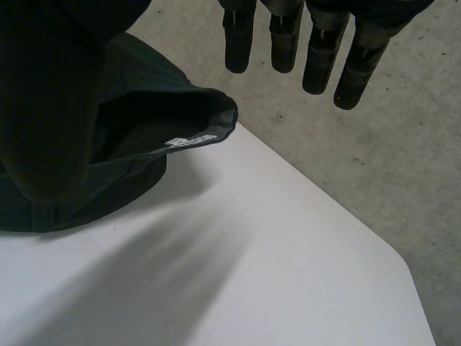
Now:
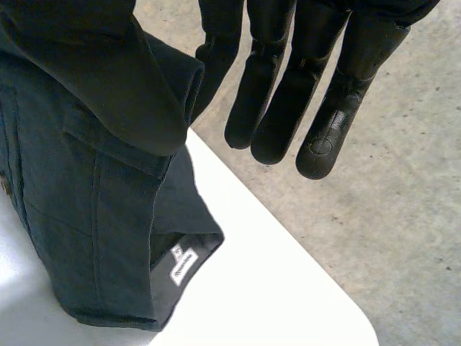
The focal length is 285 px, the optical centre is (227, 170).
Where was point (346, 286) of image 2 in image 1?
[373, 225]
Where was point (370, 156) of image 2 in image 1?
[386, 89]
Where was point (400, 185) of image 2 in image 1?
[421, 115]
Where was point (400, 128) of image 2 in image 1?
[417, 53]
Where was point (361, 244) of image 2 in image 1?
[385, 182]
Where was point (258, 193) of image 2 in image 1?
[275, 146]
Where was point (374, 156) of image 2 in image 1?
[391, 87]
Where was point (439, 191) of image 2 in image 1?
out of view
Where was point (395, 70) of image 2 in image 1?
out of view
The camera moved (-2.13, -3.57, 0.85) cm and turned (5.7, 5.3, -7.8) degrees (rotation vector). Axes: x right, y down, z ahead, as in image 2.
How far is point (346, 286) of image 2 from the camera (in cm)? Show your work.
Same point in image 1: (373, 225)
Lens distortion: small
Without the rotation = (373, 225) rotated by (-5.7, -5.3, 7.8) degrees = (334, 270)
Disparity in y = 270 - 286 = -16 px
Pixels from centre = 270 - 170 = 100 px
Depth = (focal length * move down - pixels from centre * move ahead) / disparity = (285 * (-3.57) - 100 * 0.85) / (-16) = (-1017.45 - 85) / (-16) = -1102.45 / (-16) = 68.9 cm
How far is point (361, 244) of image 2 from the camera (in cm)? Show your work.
Same point in image 1: (385, 182)
Lens distortion: small
Without the rotation = (385, 182) rotated by (-5.7, -5.3, 7.8) degrees = (349, 228)
Disparity in y = 228 - 244 = -16 px
Pixels from centre = 228 - 170 = 58 px
Depth = (focal length * move down - pixels from centre * move ahead) / disparity = (285 * (-3.57) - 58 * 0.85) / (-16) = (-1017.45 - 49.3) / (-16) = -1066.75 / (-16) = 66.7 cm
